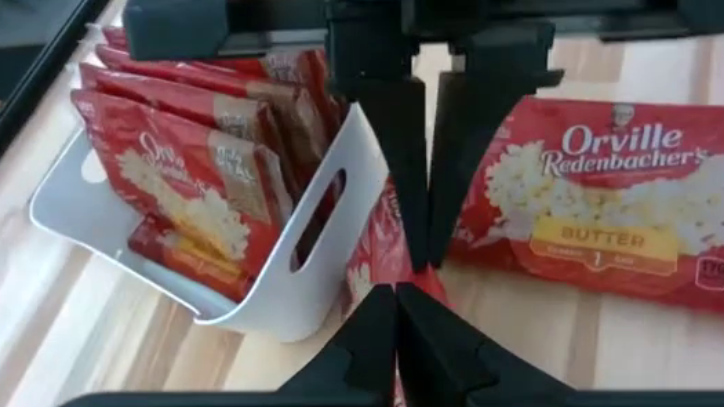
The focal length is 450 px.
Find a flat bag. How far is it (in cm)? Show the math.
Position in the image: (615, 199)
Endpoints: (617, 293), (627, 103)
Span in pixels = √((627 - 617)² + (293 - 103)²) = 190 px
Actual span ≈ 9.9 cm
Depth = focal length × actual span / span in pixels = 450 × 9.9 / 190 = 23.4 cm
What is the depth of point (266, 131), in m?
0.21
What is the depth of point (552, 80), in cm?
15.6
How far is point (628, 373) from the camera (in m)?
0.22
